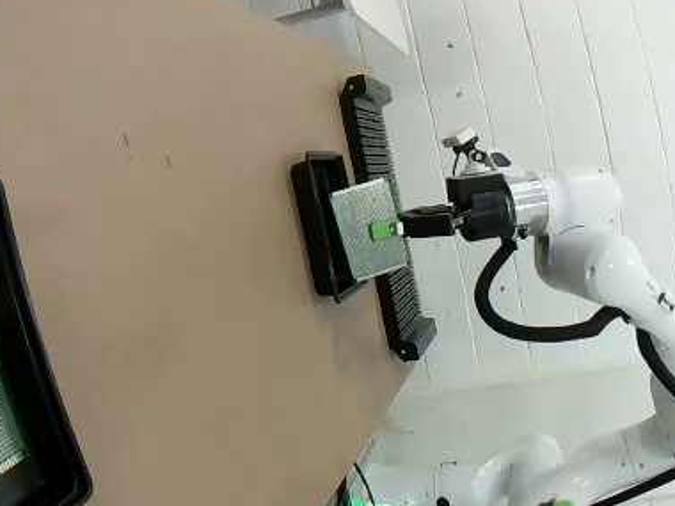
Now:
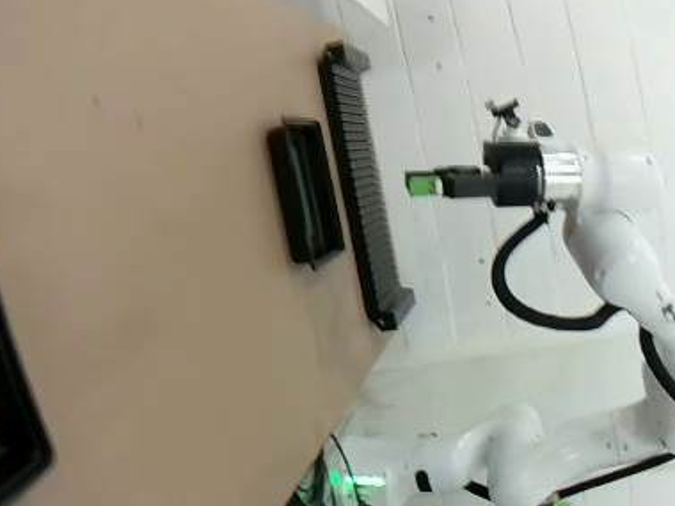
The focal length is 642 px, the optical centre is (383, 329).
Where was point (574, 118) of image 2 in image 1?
[592, 143]
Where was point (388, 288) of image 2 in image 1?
[409, 318]
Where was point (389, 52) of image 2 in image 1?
[410, 81]
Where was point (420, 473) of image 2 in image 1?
[440, 500]
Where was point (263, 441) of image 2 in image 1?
[289, 470]
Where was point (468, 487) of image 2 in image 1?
out of view
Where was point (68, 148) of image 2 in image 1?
[101, 188]
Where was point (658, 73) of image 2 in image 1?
out of view
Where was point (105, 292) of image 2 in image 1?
[138, 328]
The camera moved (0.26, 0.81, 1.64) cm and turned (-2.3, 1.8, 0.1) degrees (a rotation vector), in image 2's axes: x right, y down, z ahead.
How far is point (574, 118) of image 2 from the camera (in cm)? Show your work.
In image 1: (592, 143)
Lens distortion: too large to triangulate
Depth: about 199.5 cm
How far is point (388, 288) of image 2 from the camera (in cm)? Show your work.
In image 1: (409, 318)
Lens distortion: small
Without the rotation = (409, 318) rotated by (2.3, -1.8, -0.1) degrees = (389, 292)
Disparity in y = 292 - 288 = 4 px, too small to triangulate
Depth: about 110.5 cm
